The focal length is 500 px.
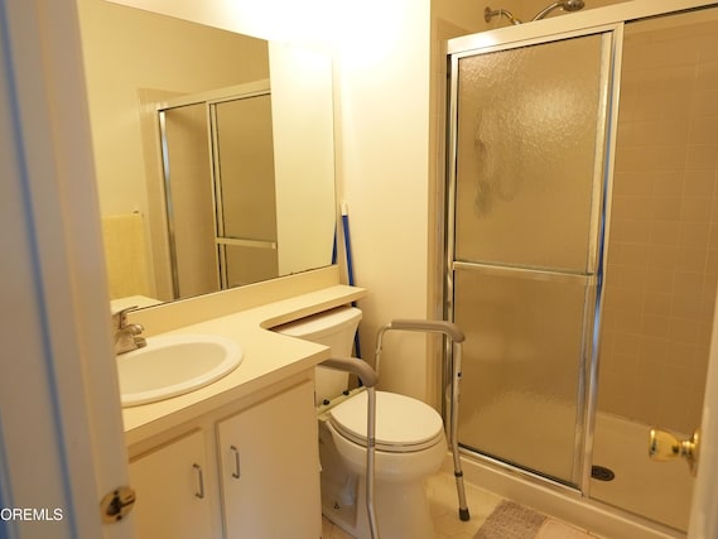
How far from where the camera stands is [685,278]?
239 cm

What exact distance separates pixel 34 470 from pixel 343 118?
2003mm

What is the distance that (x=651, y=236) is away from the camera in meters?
2.45

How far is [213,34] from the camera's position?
1779 millimetres

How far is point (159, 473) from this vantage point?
45.6 inches

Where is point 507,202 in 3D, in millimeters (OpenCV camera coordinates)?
(604, -272, 2036)

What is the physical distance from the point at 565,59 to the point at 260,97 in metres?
1.16

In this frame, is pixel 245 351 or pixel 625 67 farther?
pixel 625 67

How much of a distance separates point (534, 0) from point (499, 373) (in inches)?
73.3

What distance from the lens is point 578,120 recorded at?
1801mm

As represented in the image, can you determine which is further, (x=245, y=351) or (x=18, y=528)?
(x=245, y=351)

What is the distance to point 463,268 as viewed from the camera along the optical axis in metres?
2.15

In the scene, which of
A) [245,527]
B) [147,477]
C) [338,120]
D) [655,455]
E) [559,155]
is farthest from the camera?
[338,120]

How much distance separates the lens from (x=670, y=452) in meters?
0.64

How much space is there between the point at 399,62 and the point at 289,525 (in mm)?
1755

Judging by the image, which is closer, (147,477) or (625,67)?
(147,477)

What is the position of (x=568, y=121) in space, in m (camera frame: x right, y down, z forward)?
(0.76, -0.54, 1.82)

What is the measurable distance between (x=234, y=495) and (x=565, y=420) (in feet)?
4.50

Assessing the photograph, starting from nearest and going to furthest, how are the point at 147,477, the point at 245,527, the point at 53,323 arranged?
the point at 53,323 → the point at 147,477 → the point at 245,527

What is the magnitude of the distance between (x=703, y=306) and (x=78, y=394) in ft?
8.70

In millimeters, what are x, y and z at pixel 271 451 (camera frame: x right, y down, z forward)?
(-252, 525, 1424)

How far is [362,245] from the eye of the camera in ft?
7.51

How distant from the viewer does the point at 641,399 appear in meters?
2.58
